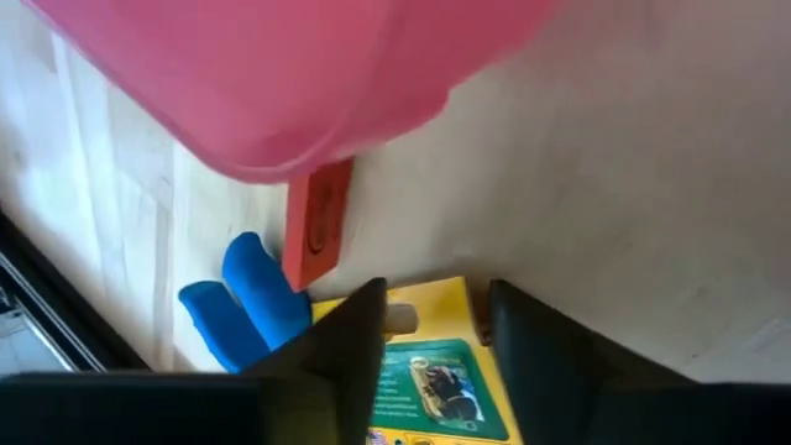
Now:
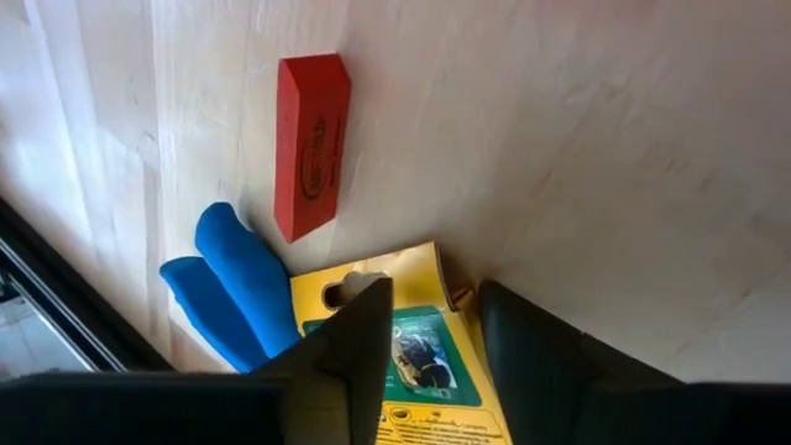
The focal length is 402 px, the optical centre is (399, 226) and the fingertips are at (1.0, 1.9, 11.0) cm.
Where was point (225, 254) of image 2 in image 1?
[249, 279]
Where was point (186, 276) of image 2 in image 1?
[204, 299]
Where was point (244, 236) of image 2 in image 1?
[268, 264]
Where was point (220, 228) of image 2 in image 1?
[246, 255]
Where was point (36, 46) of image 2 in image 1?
[62, 93]
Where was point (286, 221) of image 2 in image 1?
[293, 269]
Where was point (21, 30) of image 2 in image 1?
[47, 77]
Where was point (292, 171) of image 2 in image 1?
[301, 228]
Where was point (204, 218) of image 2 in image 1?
[232, 246]
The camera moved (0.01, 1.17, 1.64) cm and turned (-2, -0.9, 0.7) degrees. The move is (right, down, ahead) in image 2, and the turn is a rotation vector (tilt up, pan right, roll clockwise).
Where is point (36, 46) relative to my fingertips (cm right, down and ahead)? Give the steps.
Same point in image 1: (62, 93)
Lens distortion: small
With the camera's turn undone = (62, 93) rotated by (2, 0.9, -0.7) degrees = (67, 83)
Disparity in y = 83 − 46 = 37 px
Pixels from centre = 83 − 226 = -143 px
Depth = (focal length × move down − pixels from centre × move ahead) ÷ disparity = (402 × 1.17 − (-143) × 1.64) ÷ 37 = (470.34 − (-234.52)) ÷ 37 = 704.86 ÷ 37 = 19.1 cm
Right of the camera ≈ -17.5 cm
Down from the camera ≈ -8.7 cm
From the fingertips = (right, down, depth) − fingertips = (-17.5, -8.7, 19.1) − (1.0, 1.9, 11.0) = (-18.5, -10.6, 8.1) cm
Between the fingers? no
